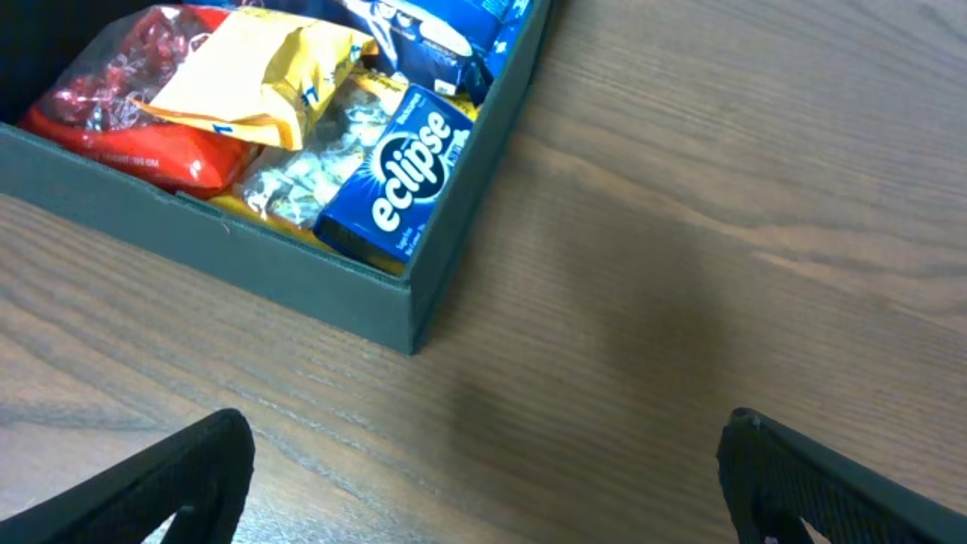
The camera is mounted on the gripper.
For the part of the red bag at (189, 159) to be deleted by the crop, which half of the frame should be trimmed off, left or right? Left.
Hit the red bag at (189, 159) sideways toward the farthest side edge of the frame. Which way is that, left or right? Right.
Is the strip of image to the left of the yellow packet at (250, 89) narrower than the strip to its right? Yes.
